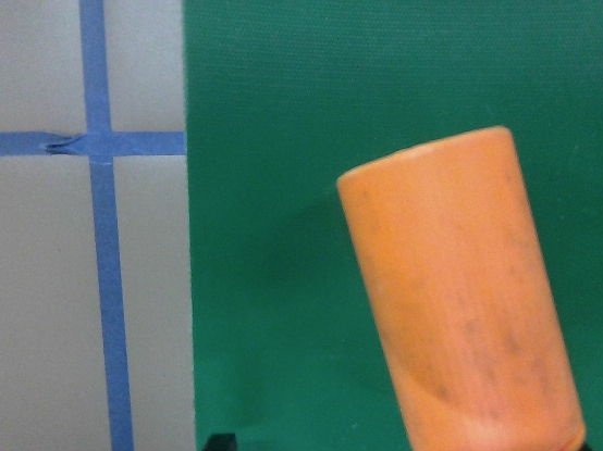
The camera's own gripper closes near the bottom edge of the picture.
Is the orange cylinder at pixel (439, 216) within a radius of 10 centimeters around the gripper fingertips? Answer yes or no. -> yes
